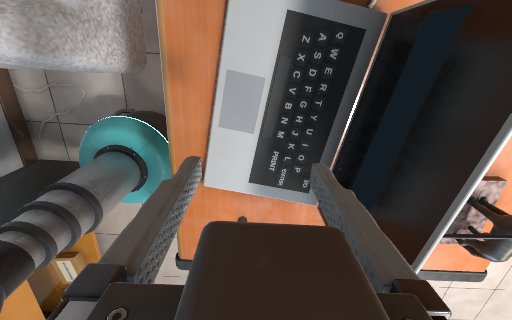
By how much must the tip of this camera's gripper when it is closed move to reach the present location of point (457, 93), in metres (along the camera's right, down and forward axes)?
(0.183, -0.068, 0.037)

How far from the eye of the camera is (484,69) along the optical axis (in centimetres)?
18.6

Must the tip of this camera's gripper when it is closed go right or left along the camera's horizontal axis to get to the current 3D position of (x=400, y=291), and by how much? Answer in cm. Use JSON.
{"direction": "right", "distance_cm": 4.5}

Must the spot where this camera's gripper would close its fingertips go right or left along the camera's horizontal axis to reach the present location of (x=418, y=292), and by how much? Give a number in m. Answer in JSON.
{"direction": "right", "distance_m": 0.050}

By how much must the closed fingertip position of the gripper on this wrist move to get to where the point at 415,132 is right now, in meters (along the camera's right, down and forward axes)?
(0.174, -0.037, 0.078)

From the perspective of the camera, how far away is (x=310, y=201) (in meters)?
0.477

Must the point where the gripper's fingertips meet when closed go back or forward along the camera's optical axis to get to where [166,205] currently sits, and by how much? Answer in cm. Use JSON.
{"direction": "back", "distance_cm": 6.2}

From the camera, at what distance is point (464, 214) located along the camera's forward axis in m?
0.484

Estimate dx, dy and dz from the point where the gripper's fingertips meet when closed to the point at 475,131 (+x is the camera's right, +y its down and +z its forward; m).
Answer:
(0.178, -0.031, 0.015)

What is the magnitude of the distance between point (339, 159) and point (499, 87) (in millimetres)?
250

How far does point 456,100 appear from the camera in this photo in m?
0.205

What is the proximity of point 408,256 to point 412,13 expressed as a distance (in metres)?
0.295

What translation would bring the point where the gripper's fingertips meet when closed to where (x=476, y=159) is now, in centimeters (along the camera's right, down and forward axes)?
(17.4, -0.8, 1.0)

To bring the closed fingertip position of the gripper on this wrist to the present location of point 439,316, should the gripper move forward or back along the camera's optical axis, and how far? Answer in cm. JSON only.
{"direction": "back", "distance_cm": 10.2}

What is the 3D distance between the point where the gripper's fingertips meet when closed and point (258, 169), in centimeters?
27.8

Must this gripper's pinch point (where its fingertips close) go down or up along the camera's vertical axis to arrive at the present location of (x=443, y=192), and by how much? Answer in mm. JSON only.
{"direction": "down", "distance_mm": 22}

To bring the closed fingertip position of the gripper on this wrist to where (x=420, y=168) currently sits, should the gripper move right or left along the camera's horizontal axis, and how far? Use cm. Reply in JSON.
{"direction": "right", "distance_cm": 16.8}

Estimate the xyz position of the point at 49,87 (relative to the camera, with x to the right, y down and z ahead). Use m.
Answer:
(-1.005, -0.353, 1.098)

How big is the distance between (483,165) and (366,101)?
0.688ft

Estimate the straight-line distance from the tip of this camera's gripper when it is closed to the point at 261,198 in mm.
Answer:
328
